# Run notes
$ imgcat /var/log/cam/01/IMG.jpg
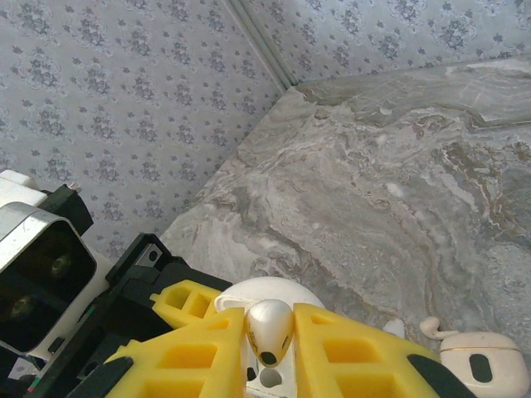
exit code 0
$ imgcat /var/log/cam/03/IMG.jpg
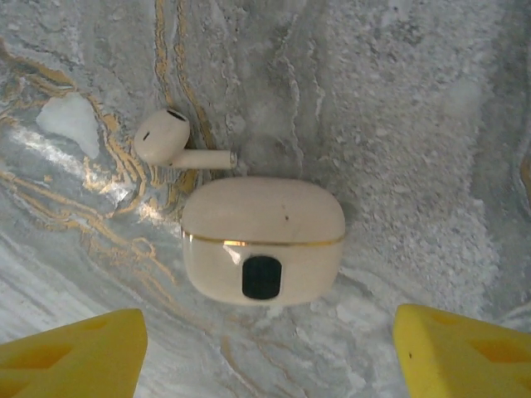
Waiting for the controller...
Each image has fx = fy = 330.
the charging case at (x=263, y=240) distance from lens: 9.7 cm
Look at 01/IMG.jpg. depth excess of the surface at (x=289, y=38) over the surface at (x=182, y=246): 12.8 cm
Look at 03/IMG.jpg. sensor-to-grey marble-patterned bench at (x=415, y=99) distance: 10.4 cm
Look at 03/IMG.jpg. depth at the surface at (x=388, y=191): 11.7 cm
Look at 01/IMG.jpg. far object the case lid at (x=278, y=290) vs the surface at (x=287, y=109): the surface at (x=287, y=109)
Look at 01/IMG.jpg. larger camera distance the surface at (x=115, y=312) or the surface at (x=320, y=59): the surface at (x=320, y=59)
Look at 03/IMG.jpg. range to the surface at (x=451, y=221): 12.2 cm
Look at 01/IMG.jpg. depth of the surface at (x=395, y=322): 31.0 cm
